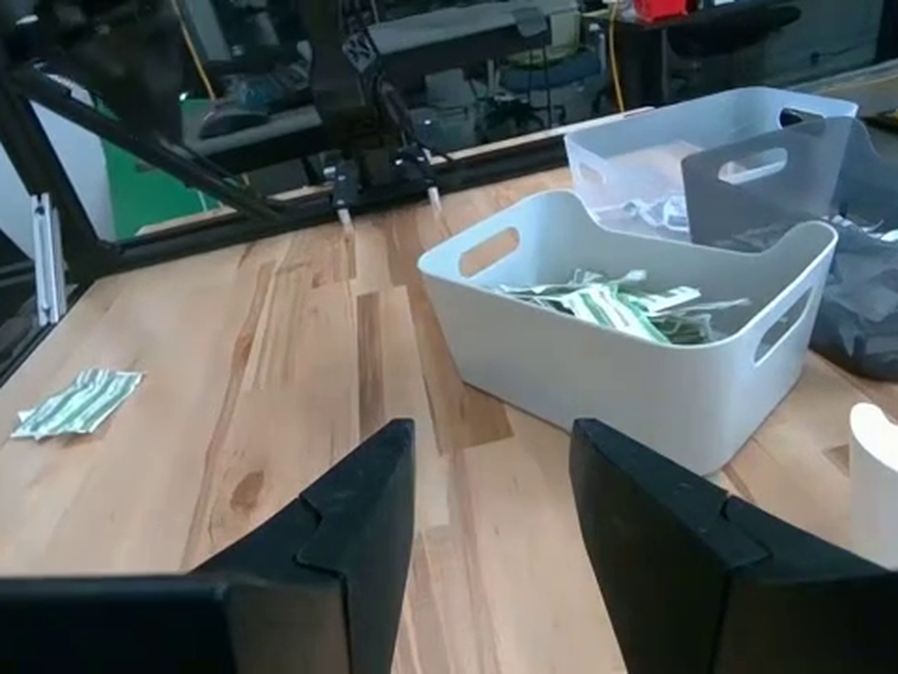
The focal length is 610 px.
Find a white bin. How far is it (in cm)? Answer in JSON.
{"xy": [683, 395], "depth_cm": 26.1}
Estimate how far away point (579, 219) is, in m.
0.425
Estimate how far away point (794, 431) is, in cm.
30.5
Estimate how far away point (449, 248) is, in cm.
37.9
